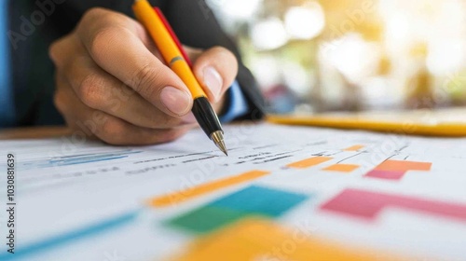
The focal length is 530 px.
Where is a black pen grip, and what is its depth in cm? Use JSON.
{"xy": [206, 116], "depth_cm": 27.6}
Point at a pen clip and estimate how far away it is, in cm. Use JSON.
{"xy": [172, 35], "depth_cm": 32.5}
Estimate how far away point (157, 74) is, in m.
0.28
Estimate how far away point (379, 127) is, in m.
0.39
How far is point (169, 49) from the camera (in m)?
0.31
